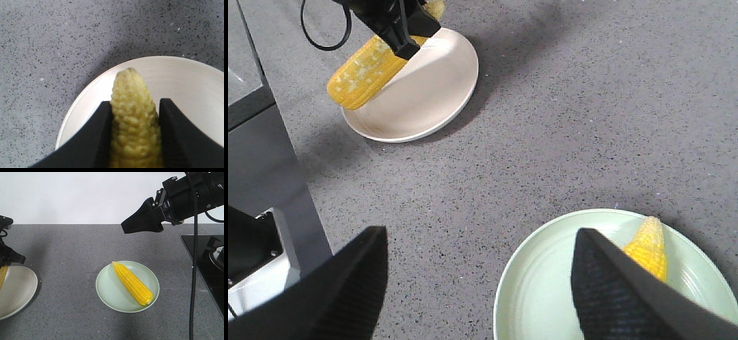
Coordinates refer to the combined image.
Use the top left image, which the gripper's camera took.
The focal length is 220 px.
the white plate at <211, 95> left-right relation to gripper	right
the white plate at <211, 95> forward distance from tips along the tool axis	51 millimetres
